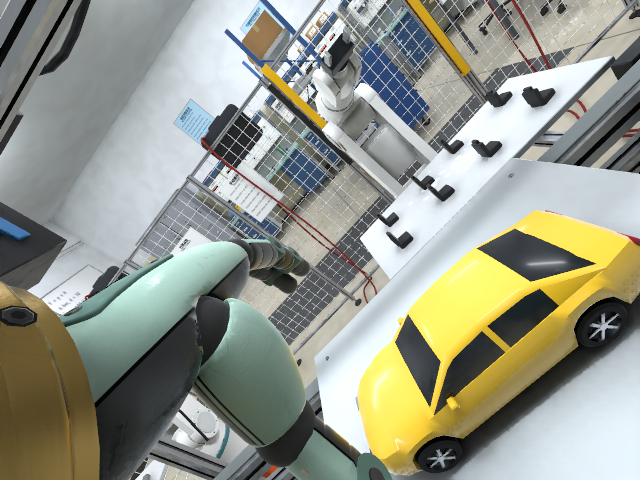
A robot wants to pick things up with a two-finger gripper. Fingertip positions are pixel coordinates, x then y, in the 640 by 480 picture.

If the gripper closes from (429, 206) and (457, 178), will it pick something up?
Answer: Yes

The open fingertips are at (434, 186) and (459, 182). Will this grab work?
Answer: No

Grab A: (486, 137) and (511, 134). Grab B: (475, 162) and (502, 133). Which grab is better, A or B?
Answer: B

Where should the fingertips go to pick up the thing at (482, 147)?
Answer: [[469, 161], [508, 135]]

